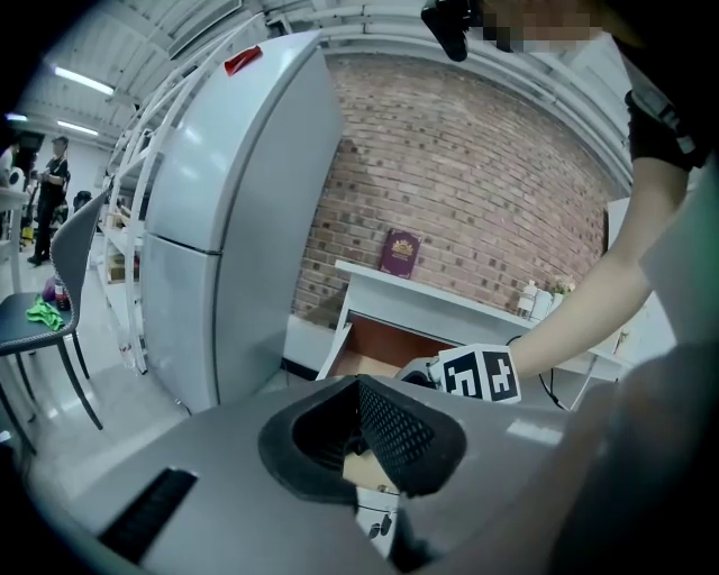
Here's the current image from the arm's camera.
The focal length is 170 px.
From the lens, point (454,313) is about 12.5in away.
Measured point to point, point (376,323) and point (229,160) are 20.7in apart.
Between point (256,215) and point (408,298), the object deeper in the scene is point (256,215).
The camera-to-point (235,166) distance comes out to 12.1in.
